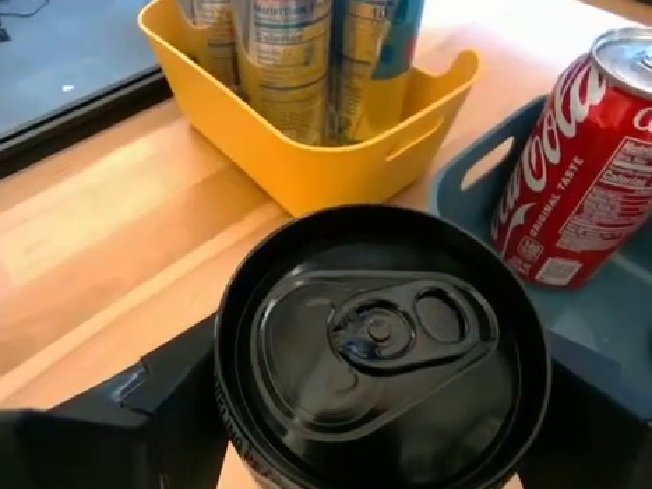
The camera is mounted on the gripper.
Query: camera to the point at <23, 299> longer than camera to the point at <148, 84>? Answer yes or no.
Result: no
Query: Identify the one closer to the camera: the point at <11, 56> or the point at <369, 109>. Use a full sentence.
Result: For the point at <11, 56> versus the point at <369, 109>, closer to the camera is the point at <369, 109>.
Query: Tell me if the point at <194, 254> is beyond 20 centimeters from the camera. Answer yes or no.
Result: yes
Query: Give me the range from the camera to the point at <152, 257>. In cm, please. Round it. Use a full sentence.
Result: The point at <152, 257> appears at a camera distance of 27 centimeters.
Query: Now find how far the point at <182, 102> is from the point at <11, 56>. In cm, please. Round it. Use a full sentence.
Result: The real-world distance between the point at <11, 56> and the point at <182, 102> is approximately 232 centimeters.
